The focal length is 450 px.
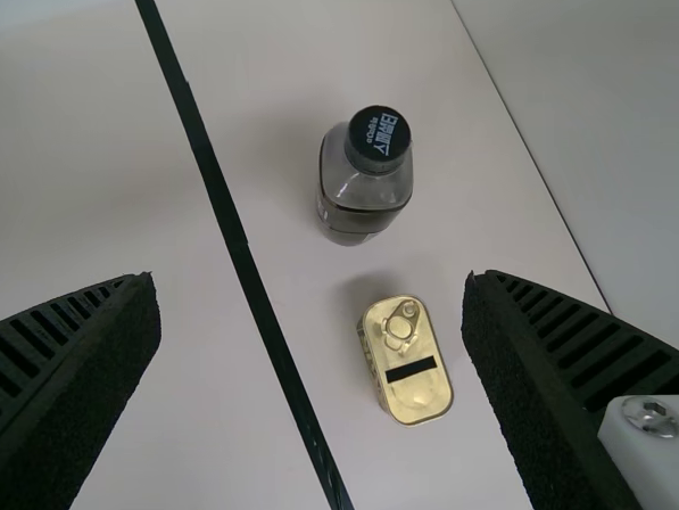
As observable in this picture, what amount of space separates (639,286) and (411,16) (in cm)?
35.8

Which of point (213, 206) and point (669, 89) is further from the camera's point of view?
point (213, 206)

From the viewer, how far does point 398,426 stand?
393 mm

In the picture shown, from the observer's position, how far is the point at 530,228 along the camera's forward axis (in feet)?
1.464

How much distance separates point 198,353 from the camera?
1.278ft

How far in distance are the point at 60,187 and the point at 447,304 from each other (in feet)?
1.228

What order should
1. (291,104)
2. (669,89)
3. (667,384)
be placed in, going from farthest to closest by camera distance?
(291,104) > (669,89) > (667,384)

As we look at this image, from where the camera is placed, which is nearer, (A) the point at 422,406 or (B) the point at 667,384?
(B) the point at 667,384

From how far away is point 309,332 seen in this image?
0.403 metres

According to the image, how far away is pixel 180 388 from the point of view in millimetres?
382

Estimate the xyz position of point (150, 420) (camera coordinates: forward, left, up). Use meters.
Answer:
(0.374, 0.159, -0.139)

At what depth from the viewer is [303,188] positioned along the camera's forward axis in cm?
43.1

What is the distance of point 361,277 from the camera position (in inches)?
16.46

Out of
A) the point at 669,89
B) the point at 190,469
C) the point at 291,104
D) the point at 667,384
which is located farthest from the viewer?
the point at 291,104

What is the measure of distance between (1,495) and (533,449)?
0.263 feet

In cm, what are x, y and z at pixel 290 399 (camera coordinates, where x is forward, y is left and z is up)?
(38.9, 4.2, -12.5)

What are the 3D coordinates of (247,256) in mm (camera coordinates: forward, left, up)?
(412, 85, -2)

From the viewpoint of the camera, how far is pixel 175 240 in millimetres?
409

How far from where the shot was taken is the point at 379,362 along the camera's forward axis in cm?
35.8

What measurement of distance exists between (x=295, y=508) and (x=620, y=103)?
419 millimetres

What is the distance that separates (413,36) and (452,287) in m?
0.274

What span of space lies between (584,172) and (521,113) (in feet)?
0.308
